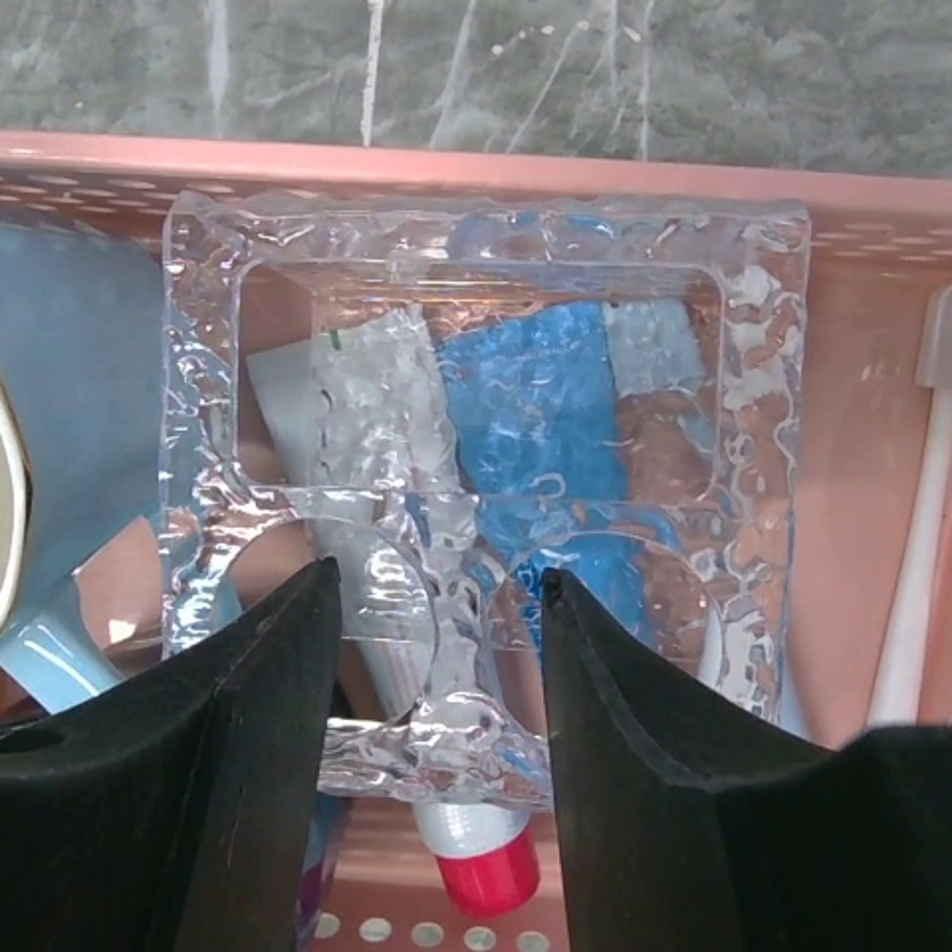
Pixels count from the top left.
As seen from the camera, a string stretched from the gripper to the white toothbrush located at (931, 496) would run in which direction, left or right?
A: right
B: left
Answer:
A
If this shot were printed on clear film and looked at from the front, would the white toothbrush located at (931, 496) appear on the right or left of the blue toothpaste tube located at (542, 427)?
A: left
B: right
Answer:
B
